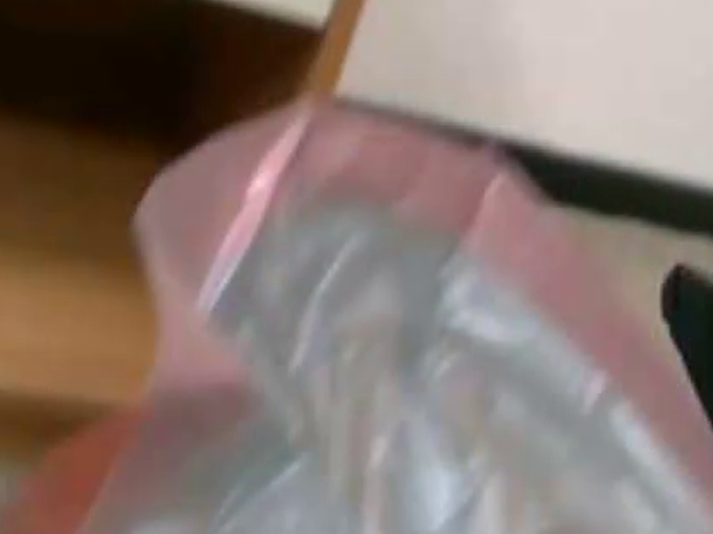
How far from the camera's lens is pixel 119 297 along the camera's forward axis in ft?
1.72

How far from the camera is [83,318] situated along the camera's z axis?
0.50 metres

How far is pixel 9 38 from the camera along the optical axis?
0.62 meters

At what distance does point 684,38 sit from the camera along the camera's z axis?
0.89 m

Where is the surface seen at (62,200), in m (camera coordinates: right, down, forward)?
(-0.199, -0.034, 0.550)

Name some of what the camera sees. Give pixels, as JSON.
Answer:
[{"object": "bag", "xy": [375, 476]}]

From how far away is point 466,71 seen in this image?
846 mm

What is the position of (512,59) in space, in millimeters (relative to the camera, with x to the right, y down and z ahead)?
(148, -152, 850)

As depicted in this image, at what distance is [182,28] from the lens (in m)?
0.67

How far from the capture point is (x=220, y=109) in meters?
0.54

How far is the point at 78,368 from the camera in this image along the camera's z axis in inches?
18.94
